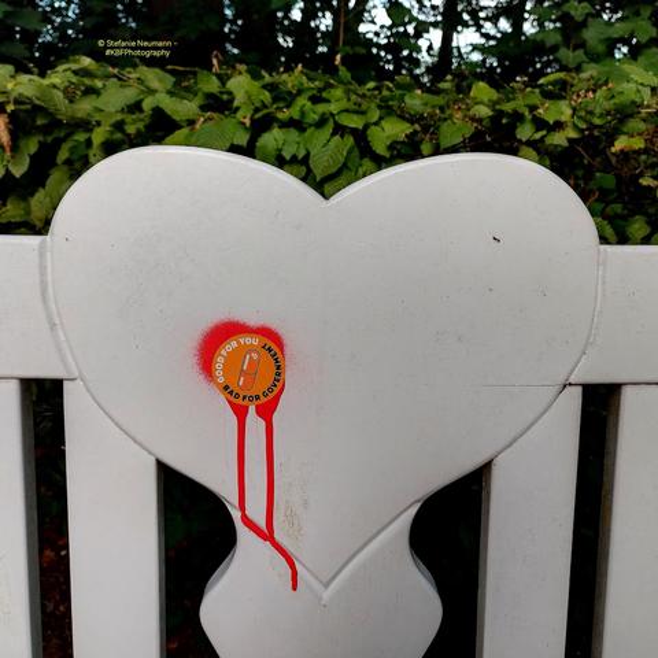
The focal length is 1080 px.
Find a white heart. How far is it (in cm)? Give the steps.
Pixel: (350, 311)
Endpoints: (58, 303), (584, 336)
Size in pixels = √((584 − 58)² + (336 − 303)²) = 527 px
Physical size ≈ 36.6 cm
Distance = focal length × physical size ÷ size in pixels = 1080 × 36.6 ÷ 527 = 75.0 cm
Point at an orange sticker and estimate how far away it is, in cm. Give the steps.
Pixel: (248, 369)
Endpoints: (213, 358), (283, 380)
Size in pixels = √((283 − 213)² + (380 − 358)²) = 73 px
Physical size ≈ 5.1 cm
Distance = focal length × physical size ÷ size in pixels = 1080 × 5.1 ÷ 73 = 75.5 cm
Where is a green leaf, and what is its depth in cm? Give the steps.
Pixel: (220, 135)
Endpoints: (189, 139), (248, 130)
Size in pixels = √((248 − 189)² + (139 − 130)²) = 60 px
Physical size ≈ 5.7 cm
Distance = focal length × physical size ÷ size in pixels = 1080 × 5.7 ÷ 60 = 102.6 cm
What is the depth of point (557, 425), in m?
0.789
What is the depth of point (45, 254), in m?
0.755
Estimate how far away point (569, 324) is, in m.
0.764
